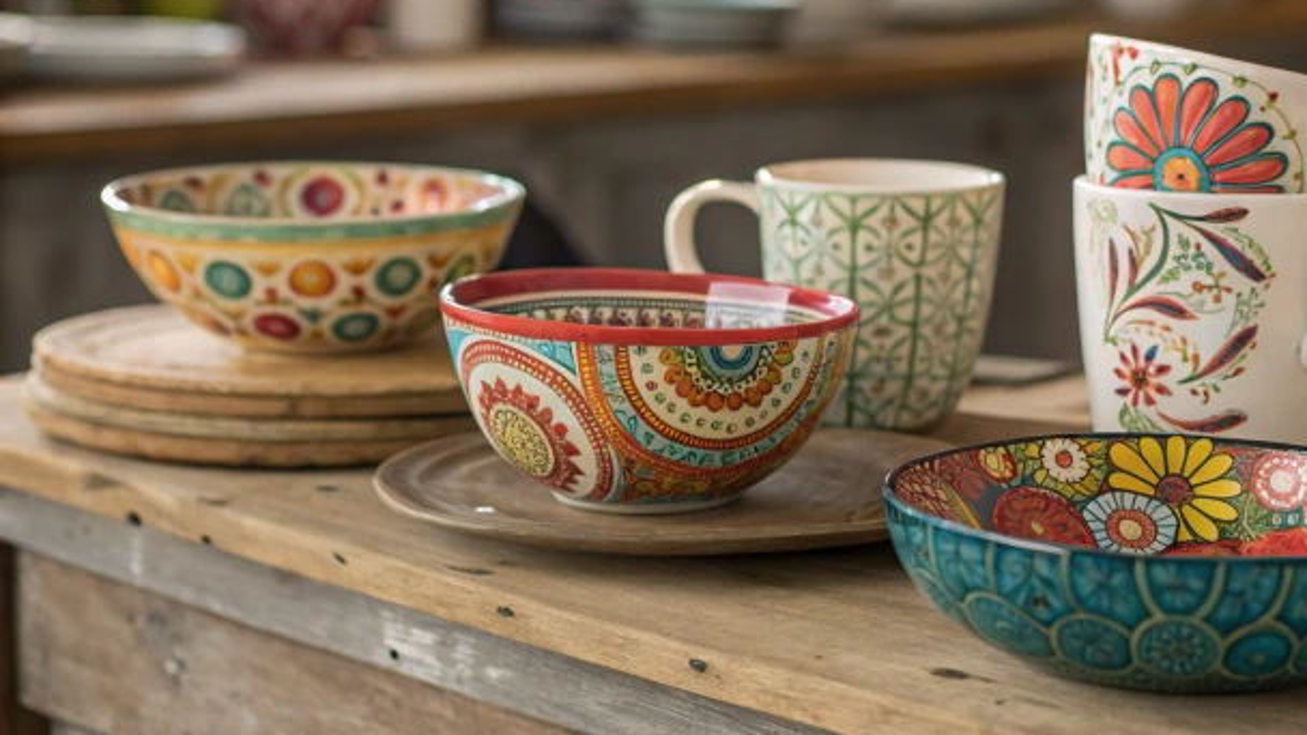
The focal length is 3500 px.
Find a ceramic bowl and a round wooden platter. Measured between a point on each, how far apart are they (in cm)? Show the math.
Ceramic bowl: pixel (1185, 555), depth ≈ 107.2 cm
Round wooden platter: pixel (734, 527), depth ≈ 120.6 cm
Offset in the image plane ≈ 14.3 cm
Depth offset = 120.6 − 107.2 = 13.4 cm
Straight-line distance = √(offset in the image plane² + depth offset²) = √(14.3² + 13.4²) = 19.6 cm
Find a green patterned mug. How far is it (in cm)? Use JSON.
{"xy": [878, 267], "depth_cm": 133.4}
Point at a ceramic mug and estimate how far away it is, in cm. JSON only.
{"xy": [1230, 301], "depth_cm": 124.1}
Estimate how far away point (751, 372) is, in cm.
120.4
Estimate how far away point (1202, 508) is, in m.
1.159
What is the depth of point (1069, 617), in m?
1.049
